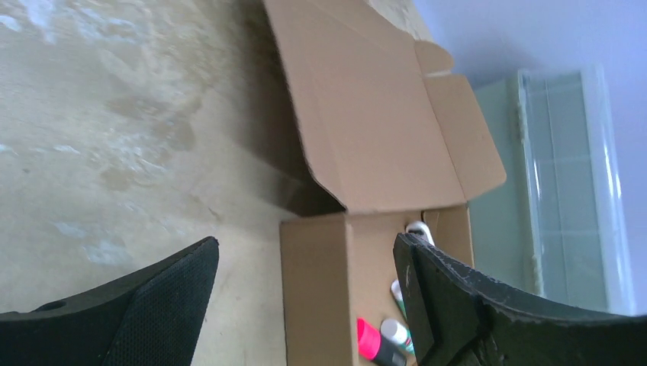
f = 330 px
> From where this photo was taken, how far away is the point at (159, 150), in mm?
approx. 178 mm
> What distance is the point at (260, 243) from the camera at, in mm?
approx. 226 mm
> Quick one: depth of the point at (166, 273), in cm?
approx. 10.3 cm
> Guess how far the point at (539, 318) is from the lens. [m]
approx. 0.062 m
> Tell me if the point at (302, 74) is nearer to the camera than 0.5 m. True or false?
true
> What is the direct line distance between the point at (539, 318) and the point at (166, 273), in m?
approx. 0.101 m
